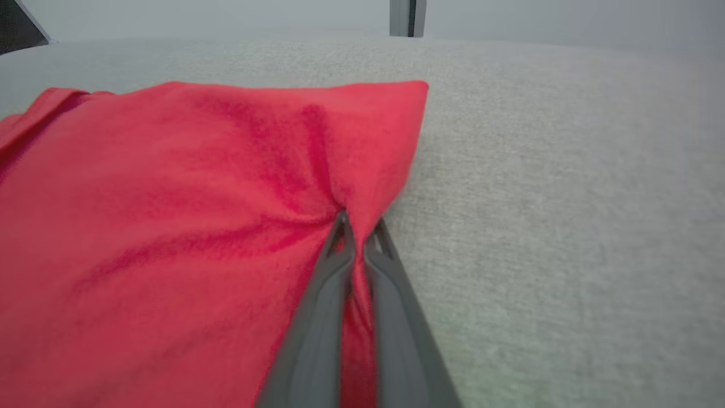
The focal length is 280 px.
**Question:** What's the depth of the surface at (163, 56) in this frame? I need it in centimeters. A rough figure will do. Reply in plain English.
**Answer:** From where the picture was taken, the surface at (163, 56) is about 26 cm away.

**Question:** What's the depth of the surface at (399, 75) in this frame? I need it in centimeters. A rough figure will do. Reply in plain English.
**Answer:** From where the picture was taken, the surface at (399, 75) is about 20 cm away.

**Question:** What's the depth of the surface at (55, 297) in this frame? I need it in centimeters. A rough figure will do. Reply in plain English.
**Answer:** From where the picture was taken, the surface at (55, 297) is about 9 cm away.

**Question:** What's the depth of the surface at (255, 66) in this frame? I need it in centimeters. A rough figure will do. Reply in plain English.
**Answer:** From where the picture was taken, the surface at (255, 66) is about 23 cm away.

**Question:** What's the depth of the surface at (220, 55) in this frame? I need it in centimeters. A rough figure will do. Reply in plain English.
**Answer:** From where the picture was taken, the surface at (220, 55) is about 25 cm away.

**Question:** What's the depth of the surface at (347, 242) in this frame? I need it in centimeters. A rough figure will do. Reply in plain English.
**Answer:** From where the picture was taken, the surface at (347, 242) is about 9 cm away.

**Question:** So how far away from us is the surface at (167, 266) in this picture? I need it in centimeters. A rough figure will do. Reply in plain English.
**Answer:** Measured from the camera, the surface at (167, 266) is 10 cm away.

